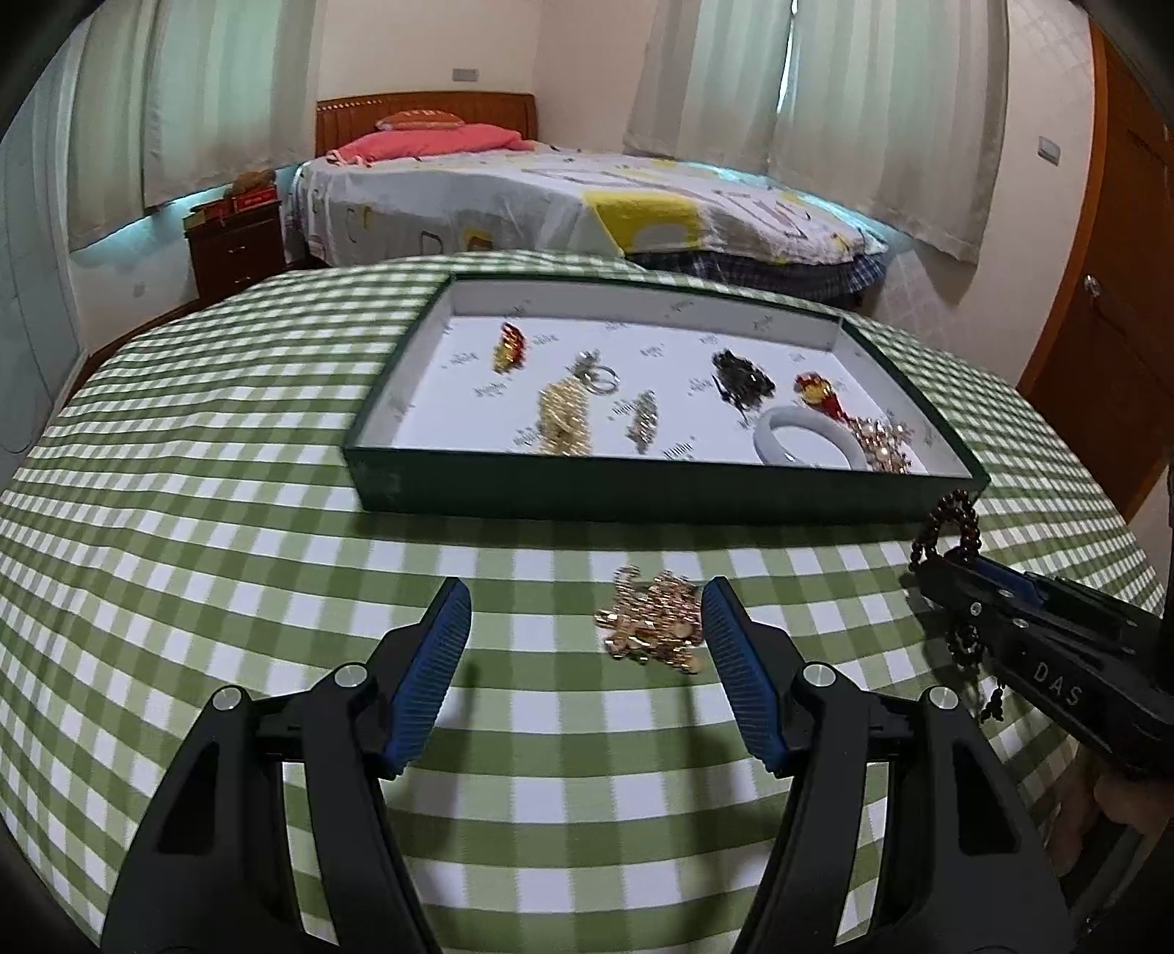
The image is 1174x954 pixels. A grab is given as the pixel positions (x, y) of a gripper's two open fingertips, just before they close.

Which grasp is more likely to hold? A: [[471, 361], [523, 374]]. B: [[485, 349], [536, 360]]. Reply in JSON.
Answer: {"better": "B", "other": "slips"}

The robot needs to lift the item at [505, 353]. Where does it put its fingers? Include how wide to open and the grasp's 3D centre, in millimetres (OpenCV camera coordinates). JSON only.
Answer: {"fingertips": [[483, 351], [536, 361]], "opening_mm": 37, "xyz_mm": [-49, -74, 274]}

